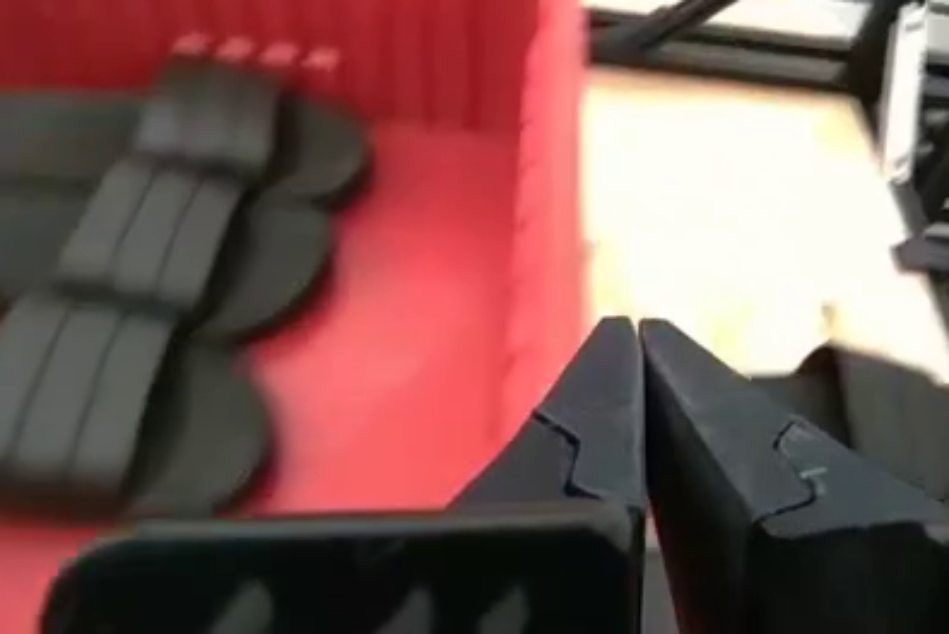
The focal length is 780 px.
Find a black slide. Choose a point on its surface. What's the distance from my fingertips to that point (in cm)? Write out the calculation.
Where the fingertips would meet: pixel (637, 345), depth ≈ 11.0 cm
Black slide: pixel (73, 418), depth ≈ 37.7 cm
Ahead = object depth - fingertip depth = 37.7 - 11.0 = 26.7 cm
Right of the fingertips ≈ -25.0 cm
Down from the fingertips ≈ 8.3 cm
Total distance = sqrt(ahead^2 + right^2 + down^2) = sqrt(26.7^2 + (-25.0)^2 + 8.3^2) = 37.5 cm
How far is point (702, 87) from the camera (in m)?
0.73
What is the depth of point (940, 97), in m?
0.76
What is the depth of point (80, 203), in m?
0.48
